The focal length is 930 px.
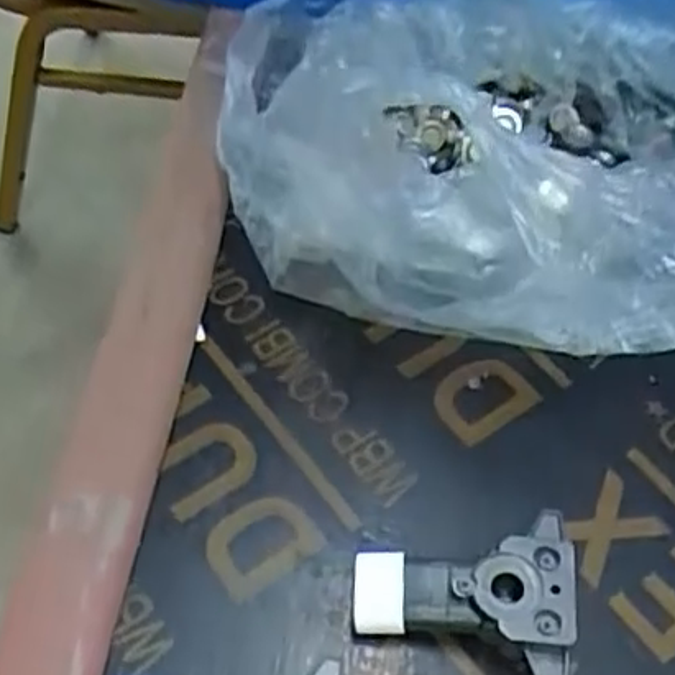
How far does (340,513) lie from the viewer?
31.1 centimetres

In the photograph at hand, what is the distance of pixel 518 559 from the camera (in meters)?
0.279

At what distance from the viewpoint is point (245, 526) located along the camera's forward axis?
0.306m

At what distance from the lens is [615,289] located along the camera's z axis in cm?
27.5

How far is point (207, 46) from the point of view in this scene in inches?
17.58

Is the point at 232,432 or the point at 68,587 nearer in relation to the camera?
the point at 68,587

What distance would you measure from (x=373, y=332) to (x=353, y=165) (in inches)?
2.71

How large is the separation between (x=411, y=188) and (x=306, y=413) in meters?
0.087

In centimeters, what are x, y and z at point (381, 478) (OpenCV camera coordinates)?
(1.5, 4.9, 32.0)

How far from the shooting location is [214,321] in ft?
1.145

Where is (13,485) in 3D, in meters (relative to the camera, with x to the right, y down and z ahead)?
(-0.378, 0.173, 1.074)

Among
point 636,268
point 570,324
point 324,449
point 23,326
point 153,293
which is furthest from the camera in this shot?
point 23,326

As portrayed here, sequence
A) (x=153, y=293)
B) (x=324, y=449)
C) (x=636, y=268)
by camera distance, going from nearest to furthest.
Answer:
(x=636, y=268), (x=324, y=449), (x=153, y=293)

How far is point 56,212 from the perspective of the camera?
4.347 ft

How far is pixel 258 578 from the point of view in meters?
0.297

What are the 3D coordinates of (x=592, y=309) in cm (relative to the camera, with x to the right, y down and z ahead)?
(7.8, -0.8, 28.6)

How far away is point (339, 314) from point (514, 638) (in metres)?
0.136

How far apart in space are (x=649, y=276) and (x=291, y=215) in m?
0.126

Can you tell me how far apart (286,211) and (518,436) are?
0.398 feet

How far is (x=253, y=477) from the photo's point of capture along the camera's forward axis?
1.040 feet

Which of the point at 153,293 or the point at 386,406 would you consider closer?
the point at 386,406

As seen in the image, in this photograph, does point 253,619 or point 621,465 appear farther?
point 621,465

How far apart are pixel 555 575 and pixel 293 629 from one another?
0.275 ft
